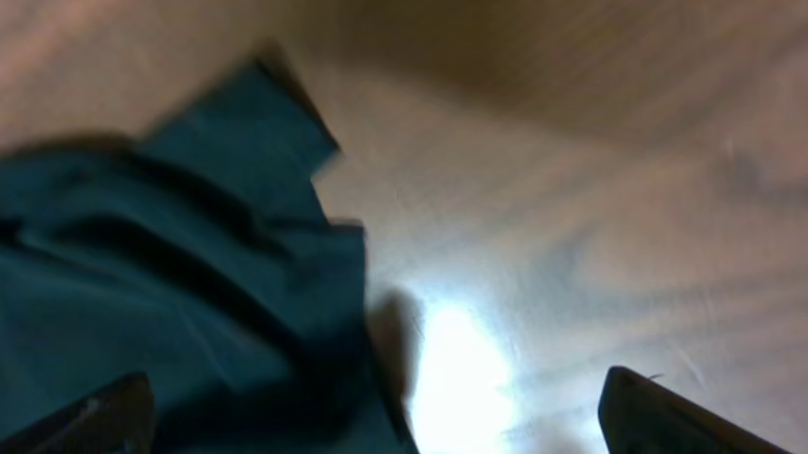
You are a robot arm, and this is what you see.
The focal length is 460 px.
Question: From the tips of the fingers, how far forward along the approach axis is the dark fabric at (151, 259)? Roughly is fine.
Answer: 11 cm or so.

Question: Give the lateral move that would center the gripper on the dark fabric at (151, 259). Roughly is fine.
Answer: Approximately 10 cm left.

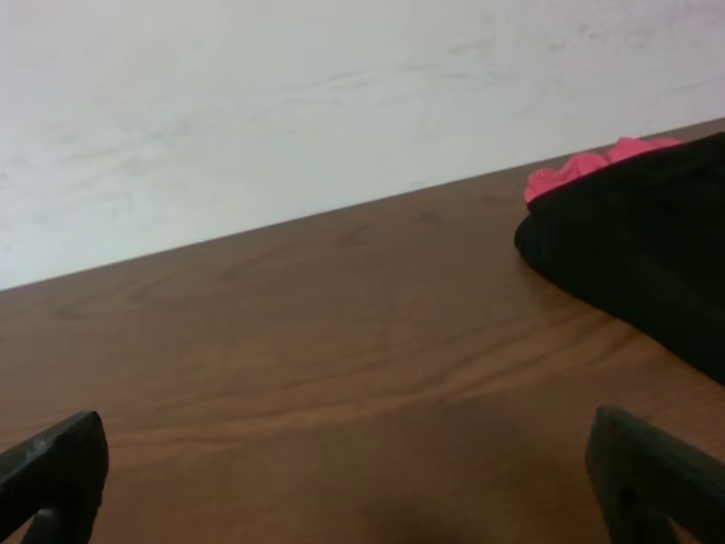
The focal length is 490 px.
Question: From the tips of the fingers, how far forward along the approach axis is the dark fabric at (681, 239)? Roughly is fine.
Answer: 27 cm or so.

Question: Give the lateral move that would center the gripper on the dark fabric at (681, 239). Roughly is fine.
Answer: Approximately 25 cm right.

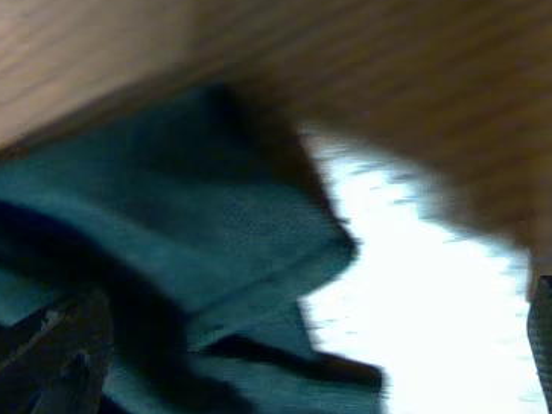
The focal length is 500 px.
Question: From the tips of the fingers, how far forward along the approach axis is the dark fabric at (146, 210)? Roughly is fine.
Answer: 2 cm or so.

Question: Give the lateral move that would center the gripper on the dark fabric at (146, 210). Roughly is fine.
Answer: Approximately 4 cm left.

